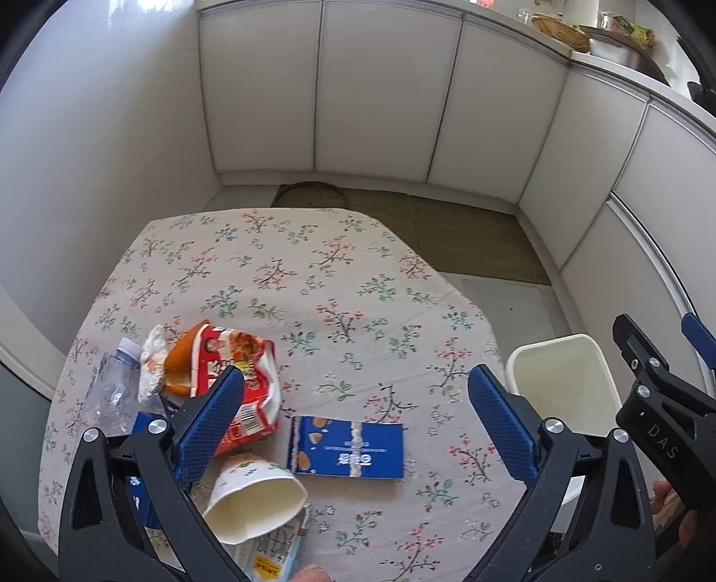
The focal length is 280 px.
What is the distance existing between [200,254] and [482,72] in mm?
900

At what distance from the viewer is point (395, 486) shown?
21.2 centimetres

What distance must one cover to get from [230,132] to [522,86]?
1003 millimetres

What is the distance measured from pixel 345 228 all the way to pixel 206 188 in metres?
0.751

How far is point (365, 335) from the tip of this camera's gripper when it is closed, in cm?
18.7

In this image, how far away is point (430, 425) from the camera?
0.831 ft

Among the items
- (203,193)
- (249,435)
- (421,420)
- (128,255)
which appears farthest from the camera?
(203,193)

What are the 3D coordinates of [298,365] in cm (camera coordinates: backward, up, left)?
(-28.4, -7.8, 6.3)

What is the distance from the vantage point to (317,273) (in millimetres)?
363

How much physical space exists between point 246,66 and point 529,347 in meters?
1.003

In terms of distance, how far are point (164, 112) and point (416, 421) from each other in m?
0.905

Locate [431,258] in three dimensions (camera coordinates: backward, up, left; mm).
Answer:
(-801, 104, -222)

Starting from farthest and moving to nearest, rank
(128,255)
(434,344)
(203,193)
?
1. (203,193)
2. (128,255)
3. (434,344)

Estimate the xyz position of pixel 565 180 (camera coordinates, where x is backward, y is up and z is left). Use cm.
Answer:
(-64.4, 36.0, -66.6)

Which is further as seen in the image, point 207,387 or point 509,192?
point 509,192

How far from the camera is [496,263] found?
0.820m

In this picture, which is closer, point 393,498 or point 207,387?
point 393,498

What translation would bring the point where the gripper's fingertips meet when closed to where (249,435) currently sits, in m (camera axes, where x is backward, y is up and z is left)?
(-0.056, -0.078, 0.085)

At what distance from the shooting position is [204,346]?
24.4 cm

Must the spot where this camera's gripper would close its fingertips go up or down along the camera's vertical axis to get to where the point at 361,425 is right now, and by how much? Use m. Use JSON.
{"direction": "down", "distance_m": 0.087}

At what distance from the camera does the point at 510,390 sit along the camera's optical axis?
0.280m

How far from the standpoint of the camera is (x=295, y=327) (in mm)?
311

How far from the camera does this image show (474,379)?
0.101 m

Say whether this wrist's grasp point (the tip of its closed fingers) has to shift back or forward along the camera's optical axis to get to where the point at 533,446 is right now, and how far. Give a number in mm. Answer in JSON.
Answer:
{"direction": "back", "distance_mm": 72}

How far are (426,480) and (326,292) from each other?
24.6cm

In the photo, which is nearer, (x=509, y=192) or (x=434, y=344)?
(x=434, y=344)

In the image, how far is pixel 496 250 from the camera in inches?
33.90
